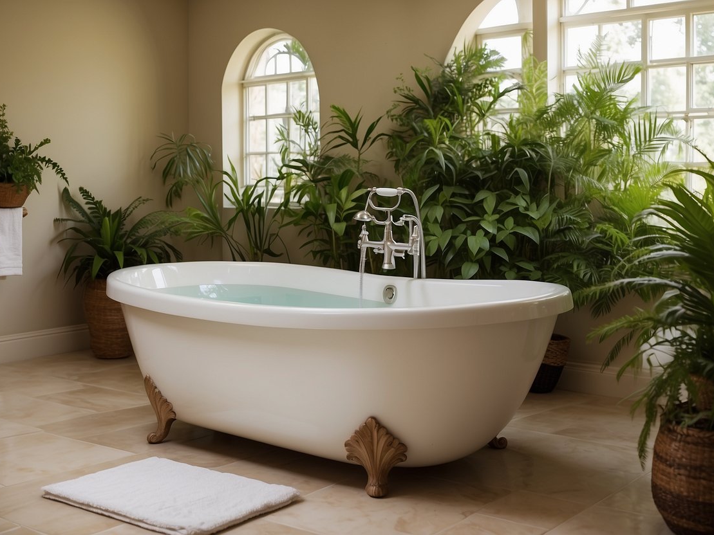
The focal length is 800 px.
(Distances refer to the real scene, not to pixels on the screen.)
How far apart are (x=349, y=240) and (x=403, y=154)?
0.58 m

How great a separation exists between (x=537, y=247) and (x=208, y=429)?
187cm

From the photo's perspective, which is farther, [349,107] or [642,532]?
[349,107]

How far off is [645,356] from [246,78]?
137 inches

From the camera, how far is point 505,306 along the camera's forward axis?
259 centimetres

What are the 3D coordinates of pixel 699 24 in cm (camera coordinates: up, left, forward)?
(121, -171, 400)

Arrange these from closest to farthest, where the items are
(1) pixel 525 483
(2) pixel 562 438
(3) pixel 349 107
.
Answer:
(1) pixel 525 483 < (2) pixel 562 438 < (3) pixel 349 107

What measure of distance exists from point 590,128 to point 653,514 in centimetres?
208

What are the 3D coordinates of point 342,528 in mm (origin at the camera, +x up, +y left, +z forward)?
(-801, 43, 2461)

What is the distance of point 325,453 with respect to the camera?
9.40 feet

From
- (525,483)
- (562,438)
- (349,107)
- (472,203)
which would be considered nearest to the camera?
(525,483)

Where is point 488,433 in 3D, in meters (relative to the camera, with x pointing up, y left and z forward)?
(-0.59, -0.47, 2.86)

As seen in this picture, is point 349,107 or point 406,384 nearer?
point 406,384

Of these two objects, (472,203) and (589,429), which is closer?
(589,429)

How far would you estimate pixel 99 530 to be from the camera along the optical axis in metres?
2.45

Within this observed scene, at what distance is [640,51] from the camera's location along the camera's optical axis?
164 inches

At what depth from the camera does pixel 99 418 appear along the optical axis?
3.75 m

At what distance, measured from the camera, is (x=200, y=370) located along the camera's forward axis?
10.1ft

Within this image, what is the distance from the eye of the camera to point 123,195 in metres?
5.54

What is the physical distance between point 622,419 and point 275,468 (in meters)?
1.67

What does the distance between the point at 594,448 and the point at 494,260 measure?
1206 millimetres

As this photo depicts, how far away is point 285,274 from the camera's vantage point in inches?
163

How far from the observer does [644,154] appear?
3.91 m
